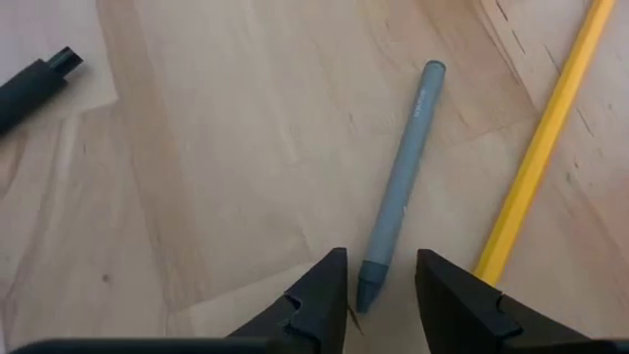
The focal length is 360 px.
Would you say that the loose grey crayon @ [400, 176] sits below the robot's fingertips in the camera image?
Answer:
no
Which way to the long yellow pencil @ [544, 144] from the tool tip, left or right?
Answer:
right
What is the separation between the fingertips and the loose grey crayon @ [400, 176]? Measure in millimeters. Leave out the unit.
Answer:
29
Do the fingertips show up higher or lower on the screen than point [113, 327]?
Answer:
higher
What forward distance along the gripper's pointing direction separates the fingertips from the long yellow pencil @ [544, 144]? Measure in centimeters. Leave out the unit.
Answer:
2.4
